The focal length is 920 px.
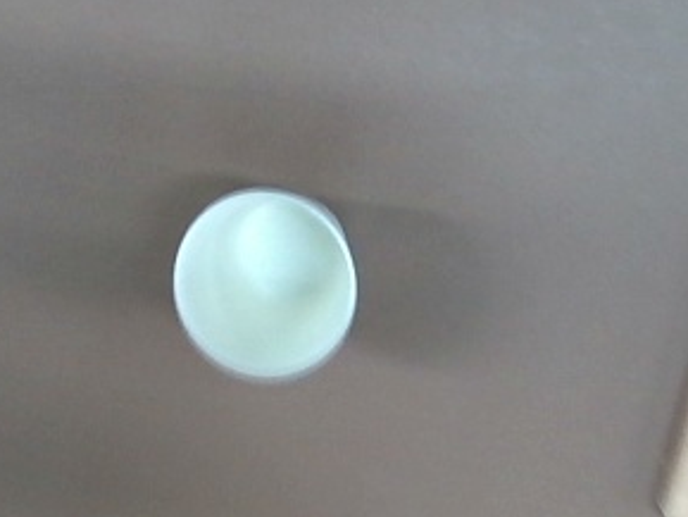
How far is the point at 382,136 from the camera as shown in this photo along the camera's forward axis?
43.8 centimetres

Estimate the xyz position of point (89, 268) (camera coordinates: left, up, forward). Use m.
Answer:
(0.129, -0.005, 0.461)

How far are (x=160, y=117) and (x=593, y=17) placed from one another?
0.206 m

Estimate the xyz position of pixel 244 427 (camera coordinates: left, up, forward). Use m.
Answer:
(0.052, -0.087, 0.470)

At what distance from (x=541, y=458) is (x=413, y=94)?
0.190 metres

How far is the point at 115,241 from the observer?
1.501 ft

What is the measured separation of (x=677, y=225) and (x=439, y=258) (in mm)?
111

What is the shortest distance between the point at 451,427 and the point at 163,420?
0.148 m

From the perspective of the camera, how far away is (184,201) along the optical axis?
0.451 metres

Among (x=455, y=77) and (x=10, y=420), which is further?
(x=10, y=420)

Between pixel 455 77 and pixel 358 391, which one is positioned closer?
pixel 455 77

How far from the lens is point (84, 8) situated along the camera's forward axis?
438mm

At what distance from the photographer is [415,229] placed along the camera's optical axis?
17.49 inches

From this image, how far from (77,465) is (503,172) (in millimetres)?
267

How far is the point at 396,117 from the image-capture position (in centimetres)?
43.6

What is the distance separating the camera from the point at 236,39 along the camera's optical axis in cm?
43.5

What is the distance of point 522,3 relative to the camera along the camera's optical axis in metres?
0.422

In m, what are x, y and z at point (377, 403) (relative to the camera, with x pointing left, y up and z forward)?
(-0.016, -0.073, 0.461)

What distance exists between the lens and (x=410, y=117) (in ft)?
1.428

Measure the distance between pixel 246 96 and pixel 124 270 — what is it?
10.6 centimetres
